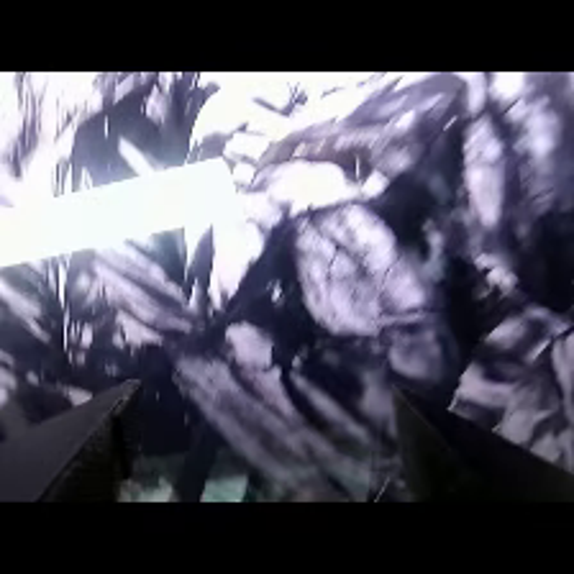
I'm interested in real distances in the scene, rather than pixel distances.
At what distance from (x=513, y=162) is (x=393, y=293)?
0.088 m

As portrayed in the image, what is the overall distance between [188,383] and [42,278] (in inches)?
4.32

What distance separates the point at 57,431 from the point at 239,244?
21.5 cm

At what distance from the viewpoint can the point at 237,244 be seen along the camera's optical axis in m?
0.328

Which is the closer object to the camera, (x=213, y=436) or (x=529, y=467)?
(x=529, y=467)

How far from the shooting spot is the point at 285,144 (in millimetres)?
301

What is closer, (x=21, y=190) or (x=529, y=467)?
(x=529, y=467)

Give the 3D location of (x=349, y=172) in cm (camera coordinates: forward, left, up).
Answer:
(30.3, -5.1, 7.5)

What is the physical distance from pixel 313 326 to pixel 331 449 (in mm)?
90

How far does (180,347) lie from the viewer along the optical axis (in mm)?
362

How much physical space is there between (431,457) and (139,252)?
0.238 m

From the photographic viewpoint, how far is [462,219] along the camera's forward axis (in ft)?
0.999

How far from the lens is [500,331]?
32.8 centimetres

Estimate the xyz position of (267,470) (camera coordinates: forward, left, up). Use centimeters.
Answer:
(39.8, -1.2, -10.3)

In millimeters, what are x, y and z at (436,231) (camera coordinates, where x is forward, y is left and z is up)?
(309, -98, 46)

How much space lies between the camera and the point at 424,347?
33.9cm

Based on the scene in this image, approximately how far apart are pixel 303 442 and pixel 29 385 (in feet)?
0.611

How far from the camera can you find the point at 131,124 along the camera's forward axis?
30.9cm

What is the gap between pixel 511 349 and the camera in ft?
1.090

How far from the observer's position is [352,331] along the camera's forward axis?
34.1cm
